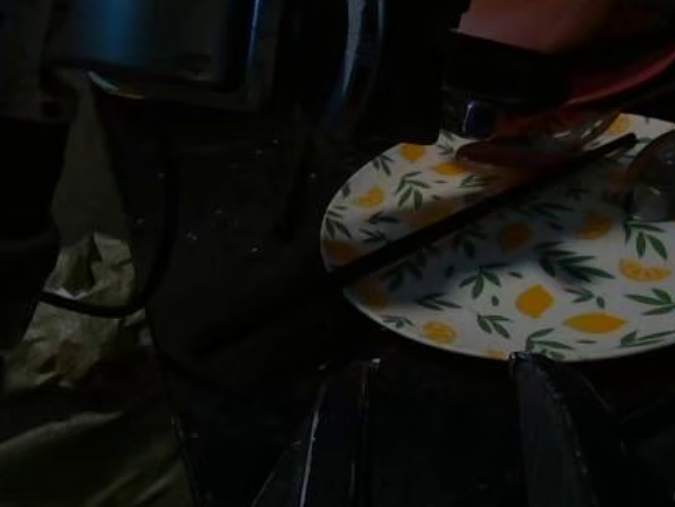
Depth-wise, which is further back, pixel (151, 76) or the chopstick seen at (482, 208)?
the chopstick seen at (482, 208)
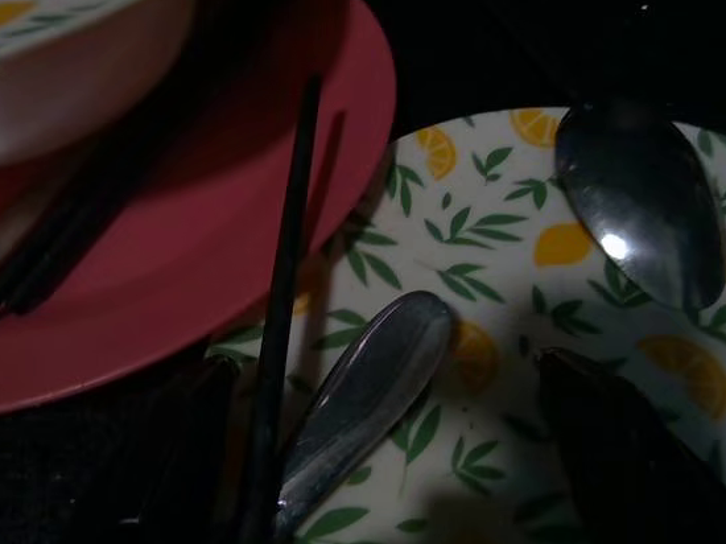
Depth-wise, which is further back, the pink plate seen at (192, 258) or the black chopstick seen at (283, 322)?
the pink plate
